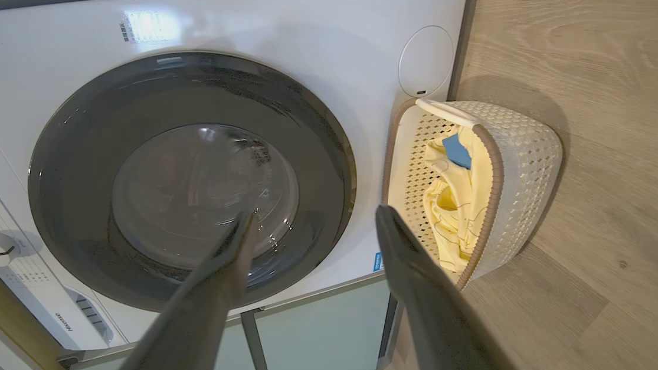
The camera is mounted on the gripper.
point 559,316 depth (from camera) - 44.7 centimetres
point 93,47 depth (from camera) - 30.8 centimetres
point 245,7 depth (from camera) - 34.6 centimetres
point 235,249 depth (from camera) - 8.2 centimetres
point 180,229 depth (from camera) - 48.7 centimetres
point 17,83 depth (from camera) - 29.7 centimetres
